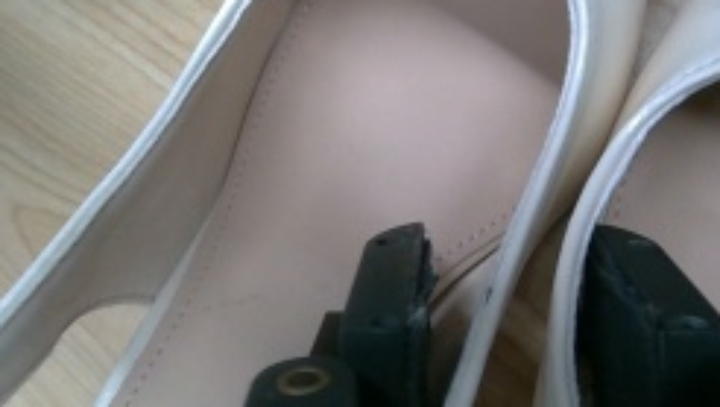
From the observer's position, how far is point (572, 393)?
7.8cm

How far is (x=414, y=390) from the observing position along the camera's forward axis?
0.072m

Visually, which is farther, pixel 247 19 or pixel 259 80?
pixel 259 80

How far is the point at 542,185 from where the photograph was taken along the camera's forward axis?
81mm

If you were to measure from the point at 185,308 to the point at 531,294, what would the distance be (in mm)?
79

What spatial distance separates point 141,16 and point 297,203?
0.265 ft

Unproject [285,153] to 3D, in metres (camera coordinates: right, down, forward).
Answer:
(-0.014, -0.010, 0.133)

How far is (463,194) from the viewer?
0.111 metres

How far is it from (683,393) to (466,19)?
0.248ft

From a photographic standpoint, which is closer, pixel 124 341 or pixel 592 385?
pixel 592 385

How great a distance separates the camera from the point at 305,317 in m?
0.126

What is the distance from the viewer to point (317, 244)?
128 mm

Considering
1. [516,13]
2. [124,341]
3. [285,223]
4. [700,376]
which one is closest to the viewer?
[700,376]

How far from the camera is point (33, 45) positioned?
0.192m

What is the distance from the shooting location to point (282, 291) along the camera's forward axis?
0.428 ft

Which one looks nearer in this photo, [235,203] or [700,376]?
[700,376]

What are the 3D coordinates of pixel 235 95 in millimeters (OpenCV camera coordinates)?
(-23, -20, 125)

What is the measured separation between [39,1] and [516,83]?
14.6cm

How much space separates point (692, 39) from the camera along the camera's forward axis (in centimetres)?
7.6

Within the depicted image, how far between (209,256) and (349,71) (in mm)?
50

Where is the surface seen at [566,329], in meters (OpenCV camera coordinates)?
(0.027, 0.017, 0.081)

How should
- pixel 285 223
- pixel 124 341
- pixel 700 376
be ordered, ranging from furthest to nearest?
1. pixel 124 341
2. pixel 285 223
3. pixel 700 376

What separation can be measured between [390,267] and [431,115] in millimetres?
40
